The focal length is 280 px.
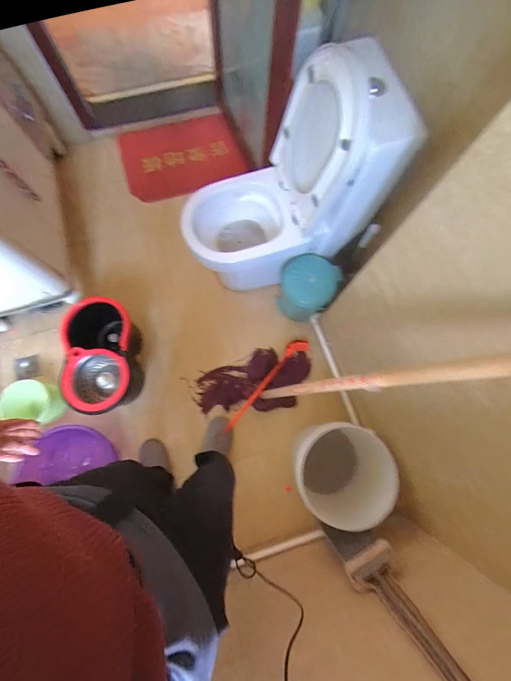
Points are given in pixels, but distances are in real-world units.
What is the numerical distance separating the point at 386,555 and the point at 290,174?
1163mm

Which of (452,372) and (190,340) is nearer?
(452,372)

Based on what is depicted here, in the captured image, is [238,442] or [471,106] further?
[238,442]

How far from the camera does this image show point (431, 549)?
0.78m

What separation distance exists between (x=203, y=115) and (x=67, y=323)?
1255 millimetres

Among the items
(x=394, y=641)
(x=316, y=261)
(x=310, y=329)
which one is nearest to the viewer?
(x=394, y=641)

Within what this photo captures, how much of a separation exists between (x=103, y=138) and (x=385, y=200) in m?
1.19

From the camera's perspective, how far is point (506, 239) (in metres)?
0.39

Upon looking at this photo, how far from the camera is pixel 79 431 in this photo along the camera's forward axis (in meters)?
1.06

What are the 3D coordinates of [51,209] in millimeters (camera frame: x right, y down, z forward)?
(-707, -455, 979)

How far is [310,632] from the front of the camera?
2.136 ft

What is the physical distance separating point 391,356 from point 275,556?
2.586 ft

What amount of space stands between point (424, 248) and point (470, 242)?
0.296ft

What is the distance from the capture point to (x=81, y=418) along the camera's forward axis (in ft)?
3.83

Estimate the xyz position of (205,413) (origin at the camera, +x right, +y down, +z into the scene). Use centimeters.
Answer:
(-21.9, 32.0, 123.9)

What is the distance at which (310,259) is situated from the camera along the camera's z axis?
1.11 m

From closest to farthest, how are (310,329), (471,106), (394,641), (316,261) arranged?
(394,641) < (471,106) < (316,261) < (310,329)

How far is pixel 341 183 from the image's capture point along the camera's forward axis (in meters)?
0.73

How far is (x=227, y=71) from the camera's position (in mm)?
1087

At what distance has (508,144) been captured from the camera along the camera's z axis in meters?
0.34

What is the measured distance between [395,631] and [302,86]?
4.161 feet

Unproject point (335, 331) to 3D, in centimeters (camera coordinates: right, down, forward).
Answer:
(30.7, -3.4, 108.6)

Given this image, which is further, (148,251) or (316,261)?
(148,251)
